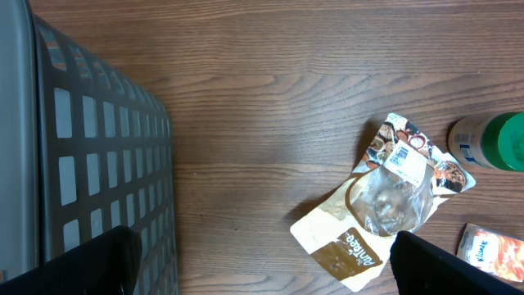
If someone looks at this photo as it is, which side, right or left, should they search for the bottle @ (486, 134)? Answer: right
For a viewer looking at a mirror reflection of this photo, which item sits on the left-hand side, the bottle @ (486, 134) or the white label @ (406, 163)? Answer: the bottle
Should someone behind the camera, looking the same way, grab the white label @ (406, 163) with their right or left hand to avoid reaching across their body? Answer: right
